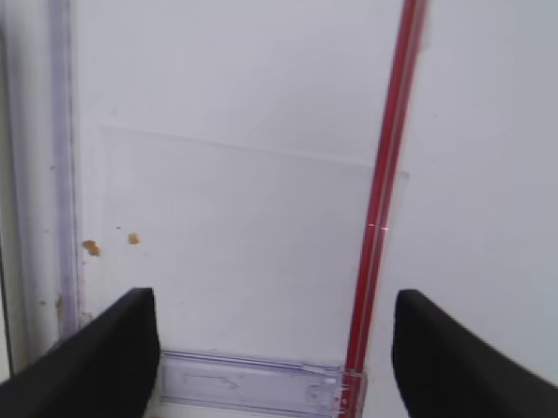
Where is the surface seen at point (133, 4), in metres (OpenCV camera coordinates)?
(-0.068, -0.095, 0.212)

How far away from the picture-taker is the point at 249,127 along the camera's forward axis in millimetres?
225

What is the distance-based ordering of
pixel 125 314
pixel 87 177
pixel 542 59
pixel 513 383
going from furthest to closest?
pixel 87 177 → pixel 542 59 → pixel 125 314 → pixel 513 383

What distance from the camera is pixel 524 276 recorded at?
0.780ft

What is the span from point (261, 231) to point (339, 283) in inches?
2.01

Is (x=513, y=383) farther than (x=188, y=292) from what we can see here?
No

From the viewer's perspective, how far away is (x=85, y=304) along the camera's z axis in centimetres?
26.3

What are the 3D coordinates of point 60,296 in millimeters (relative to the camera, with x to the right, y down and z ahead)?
(-124, 50, 262)

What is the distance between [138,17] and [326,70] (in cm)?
9.2

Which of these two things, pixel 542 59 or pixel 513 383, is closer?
pixel 513 383

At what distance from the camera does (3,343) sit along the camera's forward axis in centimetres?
27.5

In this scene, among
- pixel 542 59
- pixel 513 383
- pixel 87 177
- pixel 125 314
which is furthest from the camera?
pixel 87 177

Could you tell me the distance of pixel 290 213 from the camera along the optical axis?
0.237 metres

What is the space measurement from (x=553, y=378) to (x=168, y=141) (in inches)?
9.54

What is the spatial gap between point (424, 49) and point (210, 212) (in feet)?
0.428

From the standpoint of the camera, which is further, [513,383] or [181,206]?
[181,206]

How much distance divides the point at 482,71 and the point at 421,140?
4.0 centimetres

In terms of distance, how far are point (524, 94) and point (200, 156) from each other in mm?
156

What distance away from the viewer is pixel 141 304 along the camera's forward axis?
10.6 centimetres

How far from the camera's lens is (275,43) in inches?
8.36

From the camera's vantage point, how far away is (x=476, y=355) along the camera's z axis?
0.280 feet

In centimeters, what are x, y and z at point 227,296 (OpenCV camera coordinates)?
(-2.9, 4.9, 25.5)

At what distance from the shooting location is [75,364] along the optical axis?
0.082 m
